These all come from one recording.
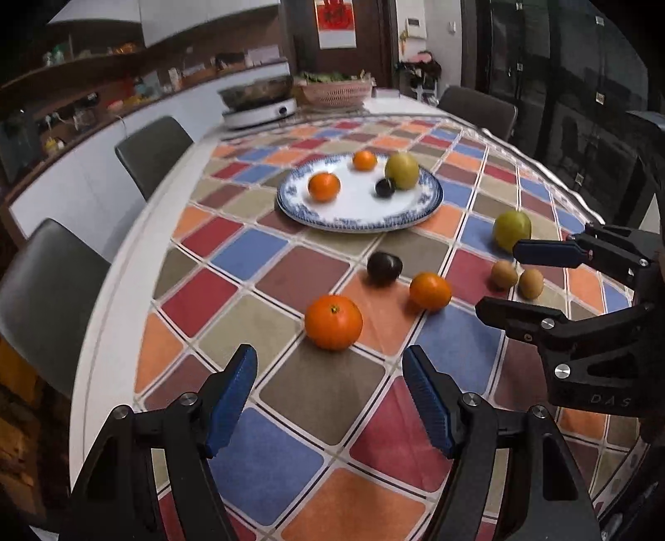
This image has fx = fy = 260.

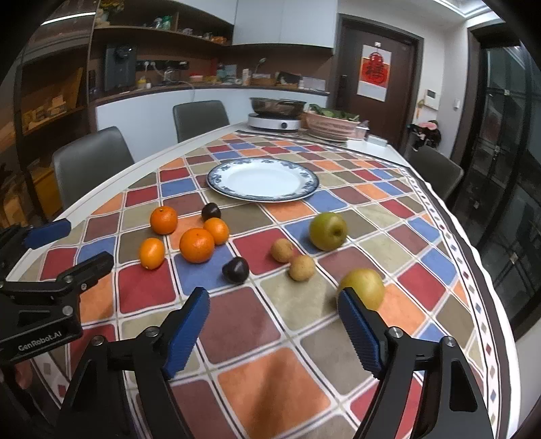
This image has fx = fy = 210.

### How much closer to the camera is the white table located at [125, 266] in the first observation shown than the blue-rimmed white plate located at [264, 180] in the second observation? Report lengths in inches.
4.9 in

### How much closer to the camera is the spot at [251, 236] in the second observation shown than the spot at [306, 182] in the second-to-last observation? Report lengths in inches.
2.8 in

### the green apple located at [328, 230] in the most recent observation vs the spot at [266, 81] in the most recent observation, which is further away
the spot at [266, 81] in the most recent observation

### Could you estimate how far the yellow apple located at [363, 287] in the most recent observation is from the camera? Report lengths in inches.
6.5 in

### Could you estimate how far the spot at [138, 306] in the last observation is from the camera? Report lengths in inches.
6.6 in

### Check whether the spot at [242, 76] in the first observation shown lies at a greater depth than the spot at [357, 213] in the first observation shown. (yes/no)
yes

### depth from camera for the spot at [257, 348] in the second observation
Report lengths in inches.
6.1 in

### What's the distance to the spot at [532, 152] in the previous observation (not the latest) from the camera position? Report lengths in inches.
41.8 in

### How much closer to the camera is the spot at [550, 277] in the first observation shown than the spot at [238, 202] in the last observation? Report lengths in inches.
5.1 in

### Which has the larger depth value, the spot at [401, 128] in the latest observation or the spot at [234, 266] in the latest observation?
the spot at [401, 128] in the latest observation

